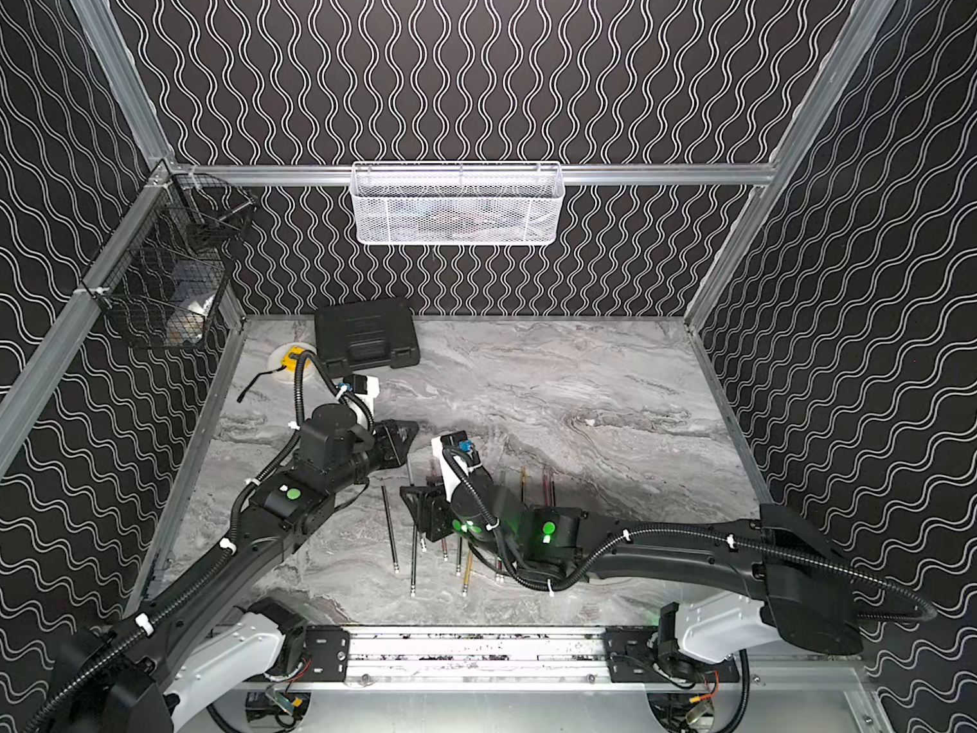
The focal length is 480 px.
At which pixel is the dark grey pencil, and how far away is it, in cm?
(389, 524), 89.1 cm
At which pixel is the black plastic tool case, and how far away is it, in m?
(376, 333), 1.141 m
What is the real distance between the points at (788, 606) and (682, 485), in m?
0.576
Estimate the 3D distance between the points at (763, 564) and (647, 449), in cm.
57.5
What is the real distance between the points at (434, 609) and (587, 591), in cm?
26.4
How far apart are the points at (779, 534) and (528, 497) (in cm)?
51.6
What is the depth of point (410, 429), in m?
0.778
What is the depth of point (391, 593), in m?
0.823
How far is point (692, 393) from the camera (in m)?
1.089
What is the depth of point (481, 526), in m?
0.547
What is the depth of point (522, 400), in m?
1.073
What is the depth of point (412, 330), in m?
1.146
